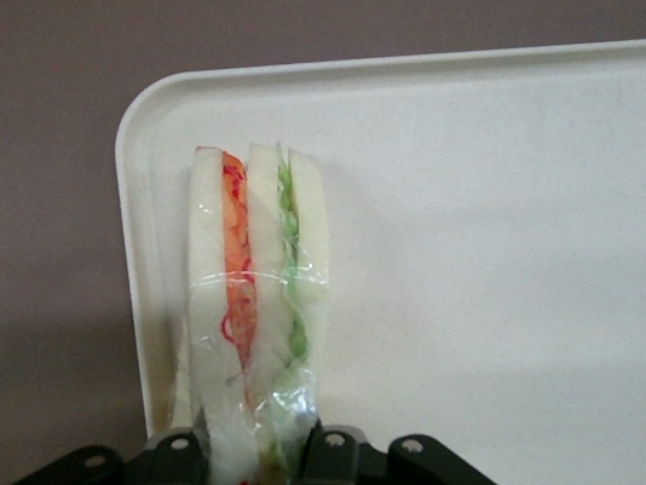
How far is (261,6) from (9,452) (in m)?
0.228

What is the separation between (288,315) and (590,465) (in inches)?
7.08

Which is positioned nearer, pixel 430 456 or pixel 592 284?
pixel 430 456

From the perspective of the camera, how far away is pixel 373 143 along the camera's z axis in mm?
213

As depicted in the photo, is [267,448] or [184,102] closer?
[267,448]

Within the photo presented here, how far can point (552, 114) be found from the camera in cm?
21.9

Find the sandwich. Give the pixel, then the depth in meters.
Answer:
(253, 321), 0.130 meters

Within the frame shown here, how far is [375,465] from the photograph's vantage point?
4.43 inches

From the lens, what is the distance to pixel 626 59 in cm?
22.2

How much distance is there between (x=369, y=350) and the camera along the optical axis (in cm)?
21.0

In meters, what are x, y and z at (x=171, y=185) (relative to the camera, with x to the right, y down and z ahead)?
(-0.067, -0.025, 0.207)

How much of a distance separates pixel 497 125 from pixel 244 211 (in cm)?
13.6

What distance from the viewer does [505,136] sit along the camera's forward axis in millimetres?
217

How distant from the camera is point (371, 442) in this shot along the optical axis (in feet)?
0.687

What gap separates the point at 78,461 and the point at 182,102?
0.500 ft

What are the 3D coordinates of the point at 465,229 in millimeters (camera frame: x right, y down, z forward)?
(65, -6, 215)

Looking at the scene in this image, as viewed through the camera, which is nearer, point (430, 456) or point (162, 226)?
point (430, 456)

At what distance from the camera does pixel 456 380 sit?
0.212 metres
